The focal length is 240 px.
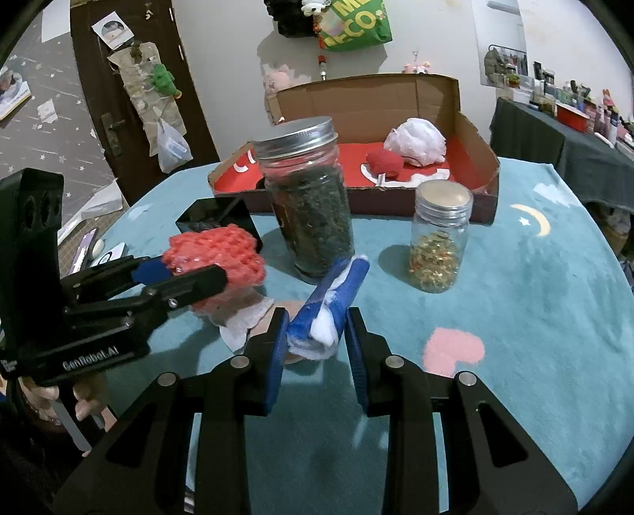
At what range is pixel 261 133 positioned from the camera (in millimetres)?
151

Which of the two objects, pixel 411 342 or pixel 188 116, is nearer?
pixel 411 342

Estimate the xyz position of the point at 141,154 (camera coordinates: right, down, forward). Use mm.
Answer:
(-973, -554, 1040)

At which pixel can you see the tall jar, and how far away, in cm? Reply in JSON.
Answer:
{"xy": [306, 197], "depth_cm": 15.4}

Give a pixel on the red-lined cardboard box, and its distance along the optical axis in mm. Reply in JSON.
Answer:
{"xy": [470, 131], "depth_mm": 252}

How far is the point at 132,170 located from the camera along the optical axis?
3.295ft

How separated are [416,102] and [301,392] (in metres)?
0.46

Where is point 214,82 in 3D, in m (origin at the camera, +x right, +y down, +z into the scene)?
(-0.655, -1.120, 1.221)

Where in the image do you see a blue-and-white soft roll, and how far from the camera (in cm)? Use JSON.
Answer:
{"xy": [333, 300], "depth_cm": 12.3}

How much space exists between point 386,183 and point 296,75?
1.19 metres

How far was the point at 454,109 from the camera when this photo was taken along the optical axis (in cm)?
32.7

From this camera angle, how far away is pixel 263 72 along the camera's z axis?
1114mm

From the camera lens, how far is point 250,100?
4.161ft

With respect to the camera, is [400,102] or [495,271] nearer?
[495,271]

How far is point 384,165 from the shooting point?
11.94 inches

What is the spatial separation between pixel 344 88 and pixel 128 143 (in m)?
1.24

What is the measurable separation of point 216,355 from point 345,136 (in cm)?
44.1

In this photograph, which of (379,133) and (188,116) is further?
(188,116)

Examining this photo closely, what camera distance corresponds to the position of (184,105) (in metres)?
1.23

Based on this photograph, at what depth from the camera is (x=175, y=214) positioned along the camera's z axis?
39.6cm
